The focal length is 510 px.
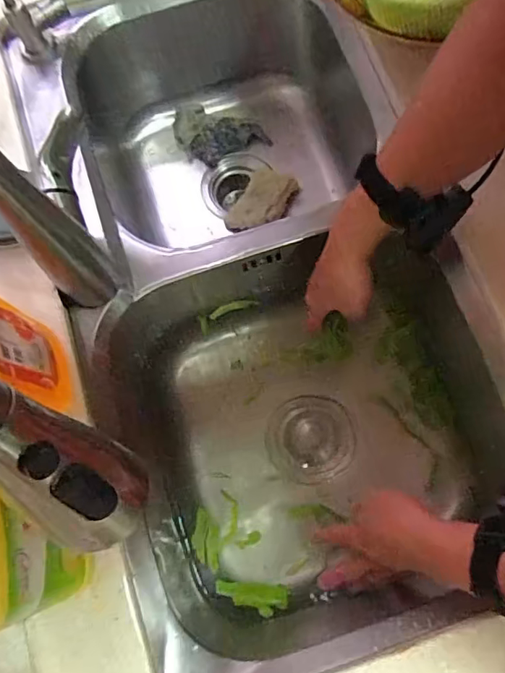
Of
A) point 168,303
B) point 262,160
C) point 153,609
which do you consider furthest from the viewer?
point 262,160

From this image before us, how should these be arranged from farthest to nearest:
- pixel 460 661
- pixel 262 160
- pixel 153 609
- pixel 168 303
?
1. pixel 262 160
2. pixel 168 303
3. pixel 153 609
4. pixel 460 661

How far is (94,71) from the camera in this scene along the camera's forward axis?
0.668 m

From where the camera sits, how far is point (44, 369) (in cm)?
43.2

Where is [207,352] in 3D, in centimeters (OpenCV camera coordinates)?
(-5.4, 2.2, 64.4)

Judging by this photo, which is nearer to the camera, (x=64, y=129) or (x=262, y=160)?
(x=64, y=129)

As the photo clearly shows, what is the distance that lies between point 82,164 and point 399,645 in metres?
0.563

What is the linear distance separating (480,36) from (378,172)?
0.123 metres

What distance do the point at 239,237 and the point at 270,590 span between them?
38.3 centimetres

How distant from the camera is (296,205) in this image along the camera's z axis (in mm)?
758

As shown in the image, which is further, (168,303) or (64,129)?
(168,303)

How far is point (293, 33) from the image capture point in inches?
27.45

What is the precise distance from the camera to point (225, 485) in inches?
24.54

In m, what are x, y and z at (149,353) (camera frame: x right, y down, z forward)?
(-0.121, 0.023, 0.620)

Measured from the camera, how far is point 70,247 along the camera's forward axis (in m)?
0.444

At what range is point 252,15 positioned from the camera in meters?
0.667

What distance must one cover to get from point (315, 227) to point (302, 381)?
0.687 ft

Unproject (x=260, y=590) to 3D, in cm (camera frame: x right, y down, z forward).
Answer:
(1.1, 27.7, 54.2)

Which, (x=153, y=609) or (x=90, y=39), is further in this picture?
(x=90, y=39)

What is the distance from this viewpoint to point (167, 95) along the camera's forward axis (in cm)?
74.0

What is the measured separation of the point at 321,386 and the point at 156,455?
0.726 ft

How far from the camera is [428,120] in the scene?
395mm

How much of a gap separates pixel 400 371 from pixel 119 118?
52.6 centimetres
